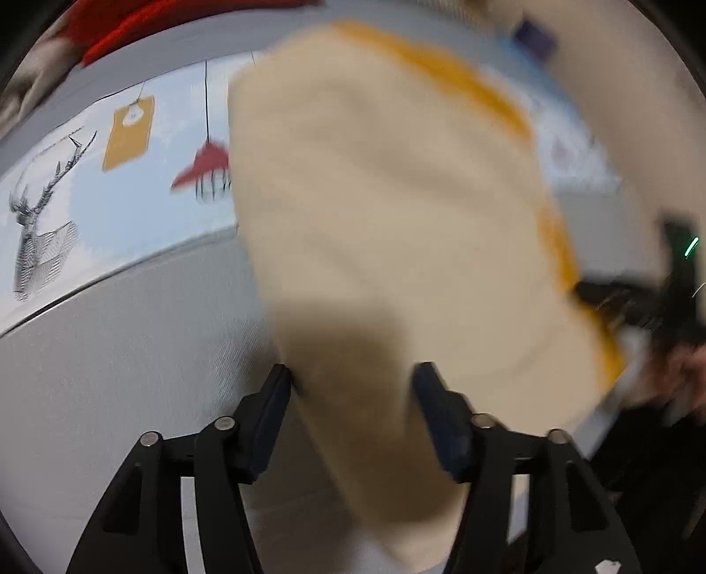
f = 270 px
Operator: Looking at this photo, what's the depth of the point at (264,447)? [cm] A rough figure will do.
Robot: 8 cm
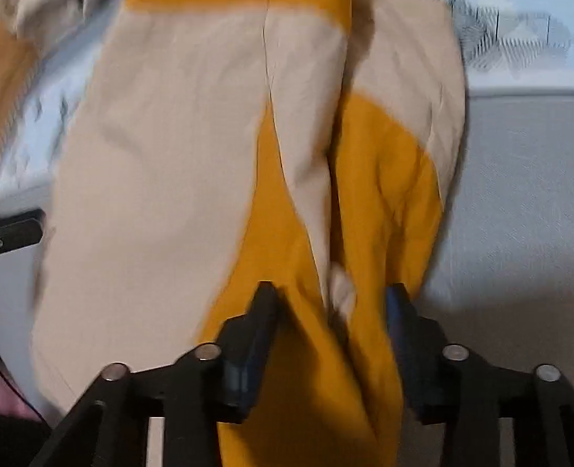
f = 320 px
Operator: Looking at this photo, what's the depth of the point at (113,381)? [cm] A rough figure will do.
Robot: 7 cm
